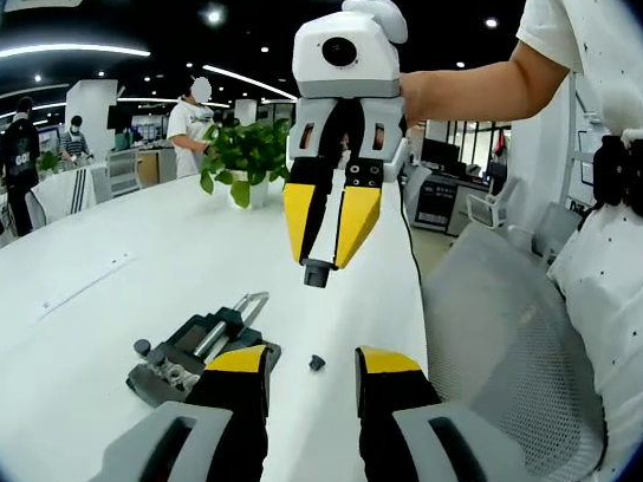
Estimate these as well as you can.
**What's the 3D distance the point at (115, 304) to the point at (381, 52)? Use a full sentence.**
The straight-line distance between the point at (115, 304) and the point at (381, 52) is 472 mm.

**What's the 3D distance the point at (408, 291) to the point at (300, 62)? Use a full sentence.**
The straight-line distance between the point at (408, 291) and the point at (300, 62) is 408 mm.

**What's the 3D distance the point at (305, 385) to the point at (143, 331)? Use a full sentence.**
The straight-line distance between the point at (305, 385) and the point at (143, 331) is 233 mm.

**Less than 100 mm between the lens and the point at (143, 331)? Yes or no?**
no

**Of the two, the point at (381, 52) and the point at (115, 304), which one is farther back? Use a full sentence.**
Comparing how far the point at (381, 52) and the point at (115, 304) are from the camera, the farther is the point at (115, 304).

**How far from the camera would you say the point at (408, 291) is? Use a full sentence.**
The point at (408, 291) has a depth from the camera of 439 mm.

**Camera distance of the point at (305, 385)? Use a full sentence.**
From the viewpoint of this photo, the point at (305, 385) is 243 mm away.

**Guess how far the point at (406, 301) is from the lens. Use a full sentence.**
The camera is separated from the point at (406, 301) by 408 mm.

